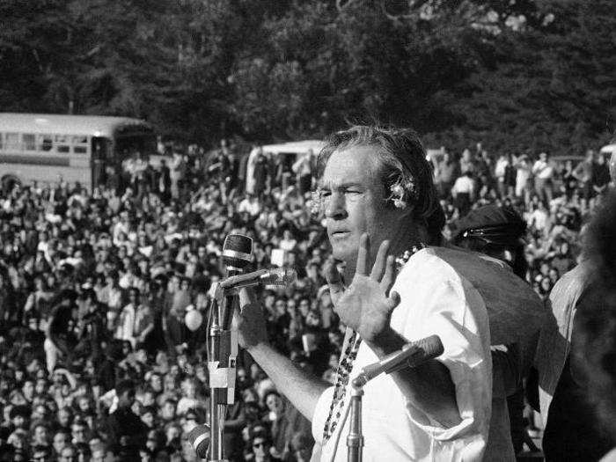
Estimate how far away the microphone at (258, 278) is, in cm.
622.0
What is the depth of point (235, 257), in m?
6.613
